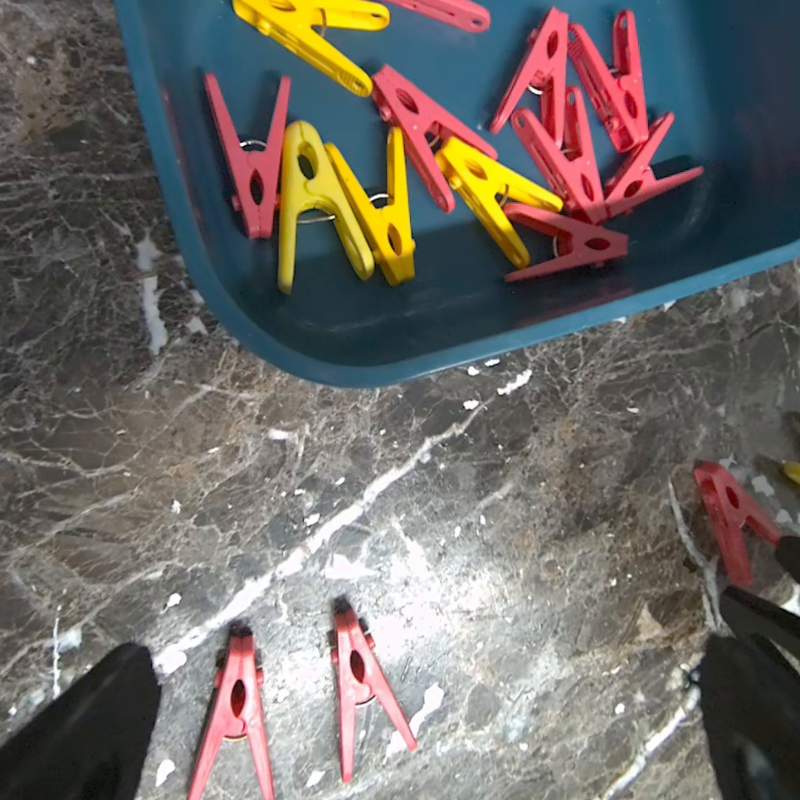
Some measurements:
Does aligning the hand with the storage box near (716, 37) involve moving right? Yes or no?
yes
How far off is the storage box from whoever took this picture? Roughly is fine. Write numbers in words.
twenty-four centimetres
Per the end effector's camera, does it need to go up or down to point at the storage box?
up
